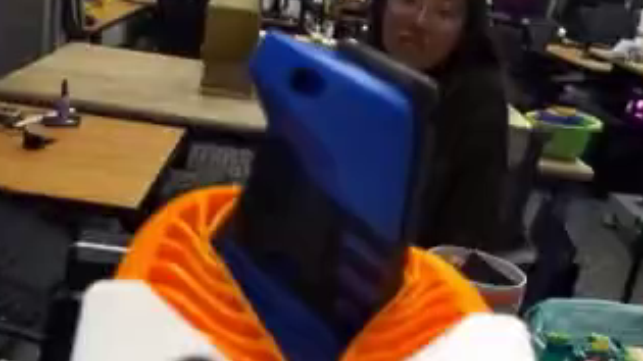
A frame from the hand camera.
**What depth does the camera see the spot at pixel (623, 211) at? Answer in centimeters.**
433.2 cm

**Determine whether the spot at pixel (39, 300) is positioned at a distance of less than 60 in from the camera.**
yes

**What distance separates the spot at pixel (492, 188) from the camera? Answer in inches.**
55.6 in

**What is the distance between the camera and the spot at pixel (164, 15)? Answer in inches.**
191.6 in

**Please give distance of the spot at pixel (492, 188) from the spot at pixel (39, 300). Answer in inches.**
35.5 in

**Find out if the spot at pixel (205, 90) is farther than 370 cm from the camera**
no

